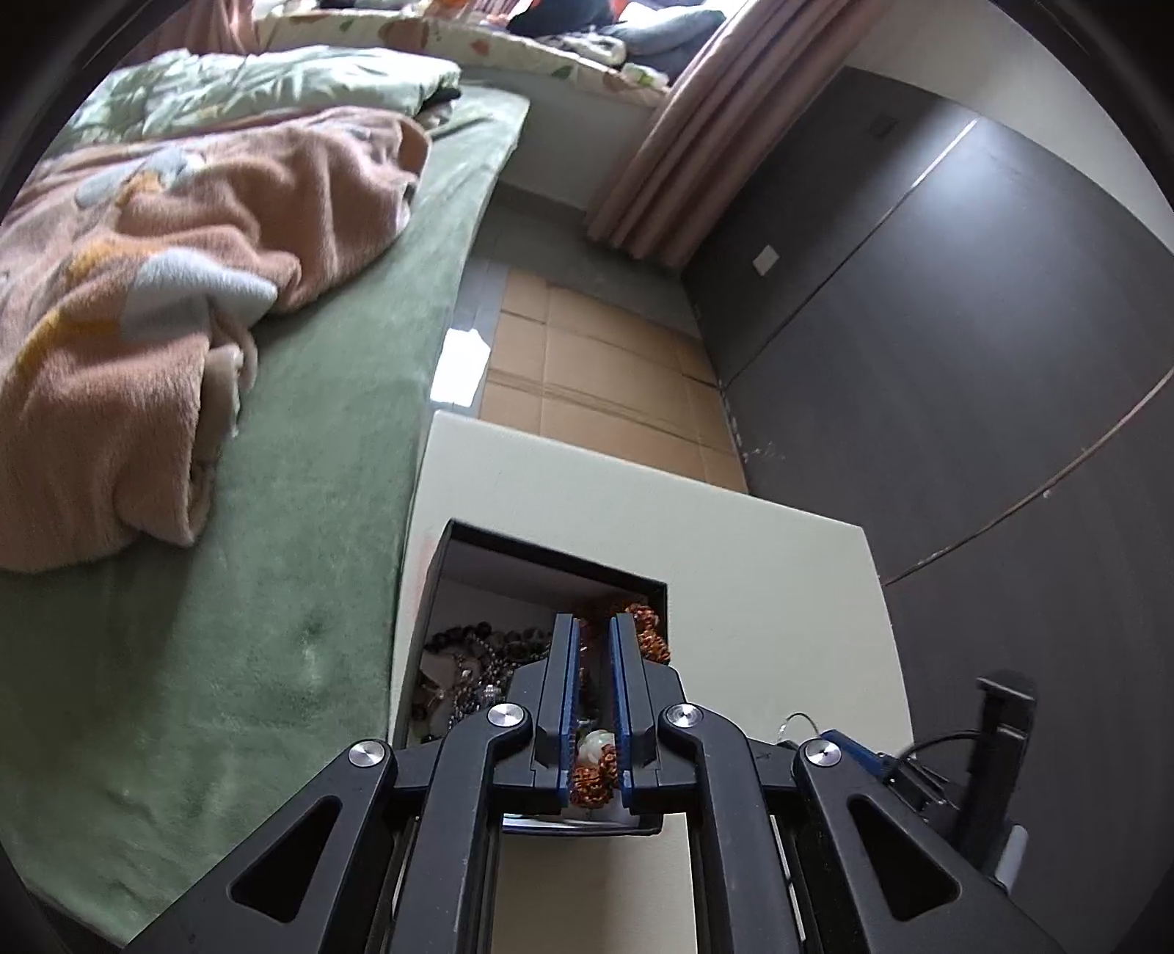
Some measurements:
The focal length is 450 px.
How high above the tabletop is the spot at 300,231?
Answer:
0.046 m
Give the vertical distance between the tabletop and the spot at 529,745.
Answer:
0.139 m
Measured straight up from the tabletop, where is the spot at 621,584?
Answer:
0.054 m
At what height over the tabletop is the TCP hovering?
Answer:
0.101 m
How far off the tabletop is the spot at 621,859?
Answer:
0.000 m
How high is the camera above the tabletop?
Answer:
0.218 m
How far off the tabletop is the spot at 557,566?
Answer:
0.052 m
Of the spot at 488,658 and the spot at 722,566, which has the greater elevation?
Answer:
the spot at 488,658
